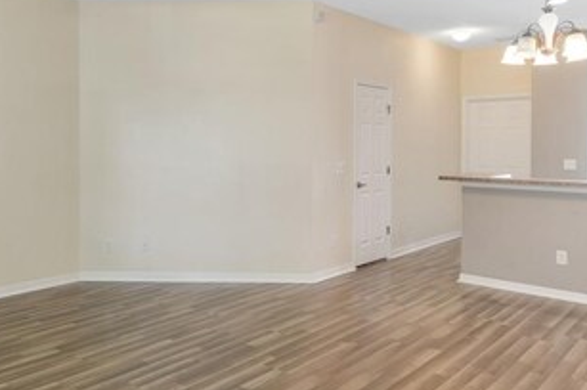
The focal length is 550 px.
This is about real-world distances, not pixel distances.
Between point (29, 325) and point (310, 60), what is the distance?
364cm

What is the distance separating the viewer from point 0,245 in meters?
4.76

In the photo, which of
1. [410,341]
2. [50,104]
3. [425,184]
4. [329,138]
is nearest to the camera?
[410,341]

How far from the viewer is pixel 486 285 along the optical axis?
6.00 m

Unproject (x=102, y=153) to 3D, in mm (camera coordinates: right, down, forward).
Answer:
(-1993, -428, 5445)

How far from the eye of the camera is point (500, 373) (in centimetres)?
374

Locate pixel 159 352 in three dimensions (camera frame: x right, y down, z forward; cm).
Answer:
(-92, 106, 368)

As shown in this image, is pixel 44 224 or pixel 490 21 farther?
pixel 490 21

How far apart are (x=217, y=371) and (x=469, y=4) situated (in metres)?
4.70

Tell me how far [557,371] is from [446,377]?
734 millimetres

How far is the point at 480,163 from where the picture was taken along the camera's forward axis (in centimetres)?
893

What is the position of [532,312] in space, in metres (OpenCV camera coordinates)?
(1.93, 0.97, 5.16)

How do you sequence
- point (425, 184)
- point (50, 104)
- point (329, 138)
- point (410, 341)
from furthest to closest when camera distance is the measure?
point (425, 184)
point (329, 138)
point (50, 104)
point (410, 341)

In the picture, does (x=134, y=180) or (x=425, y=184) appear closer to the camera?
(x=134, y=180)

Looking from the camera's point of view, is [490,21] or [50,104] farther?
[490,21]

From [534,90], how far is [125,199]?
575cm

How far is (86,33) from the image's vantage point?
210 inches

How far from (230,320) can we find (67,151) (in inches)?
95.7

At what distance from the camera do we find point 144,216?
5.55m

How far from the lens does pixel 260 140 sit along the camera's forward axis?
5.68m

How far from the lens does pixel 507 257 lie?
5.95m

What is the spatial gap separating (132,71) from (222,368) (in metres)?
3.27

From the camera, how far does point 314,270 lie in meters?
5.93
